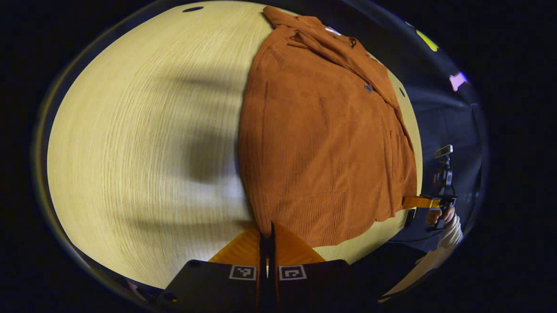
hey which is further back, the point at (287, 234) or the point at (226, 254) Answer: The point at (287, 234) is farther.
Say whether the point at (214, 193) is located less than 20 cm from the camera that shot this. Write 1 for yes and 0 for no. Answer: 1
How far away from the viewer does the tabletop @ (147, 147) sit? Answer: I'd say 10.7 cm.
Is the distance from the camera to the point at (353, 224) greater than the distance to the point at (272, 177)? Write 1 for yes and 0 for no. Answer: 1
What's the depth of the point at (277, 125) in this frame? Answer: I'd say 16.3 cm.
